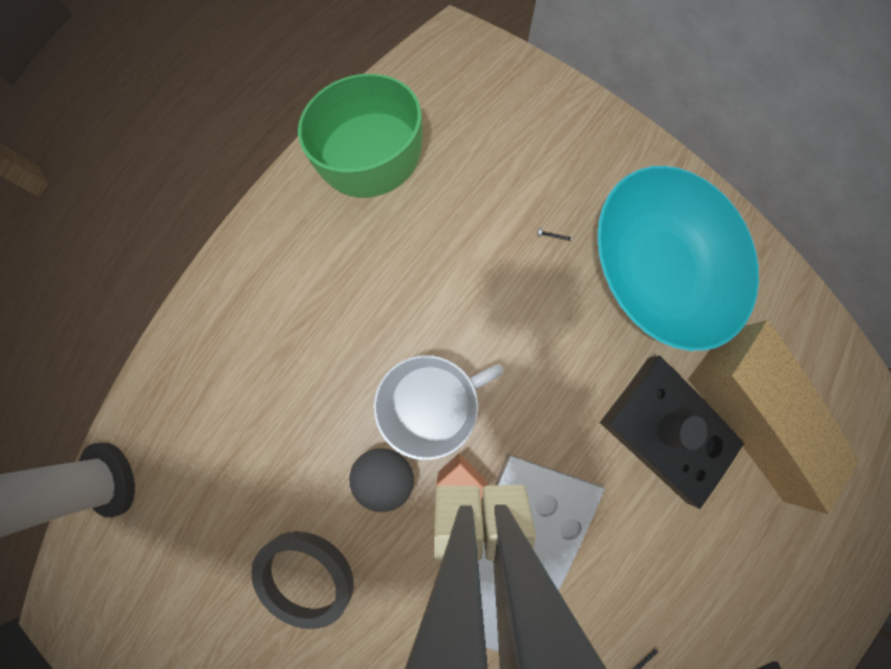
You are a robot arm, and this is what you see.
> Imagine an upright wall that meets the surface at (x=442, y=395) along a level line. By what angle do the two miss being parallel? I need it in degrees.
90°
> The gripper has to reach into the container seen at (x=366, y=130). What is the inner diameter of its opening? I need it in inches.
4 inches
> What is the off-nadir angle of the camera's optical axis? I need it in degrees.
8°
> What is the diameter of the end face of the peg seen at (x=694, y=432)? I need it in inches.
1 inch
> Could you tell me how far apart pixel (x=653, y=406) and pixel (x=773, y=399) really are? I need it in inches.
5 inches
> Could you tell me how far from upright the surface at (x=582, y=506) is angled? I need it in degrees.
90°
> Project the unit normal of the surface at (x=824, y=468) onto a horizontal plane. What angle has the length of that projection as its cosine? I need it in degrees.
90°
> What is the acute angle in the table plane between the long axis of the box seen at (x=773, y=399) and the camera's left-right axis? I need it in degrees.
45°
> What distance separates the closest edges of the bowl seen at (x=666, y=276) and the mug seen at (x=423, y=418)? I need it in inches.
5 inches
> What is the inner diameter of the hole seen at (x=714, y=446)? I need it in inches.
1 inch
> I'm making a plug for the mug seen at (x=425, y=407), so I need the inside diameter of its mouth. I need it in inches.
3 inches
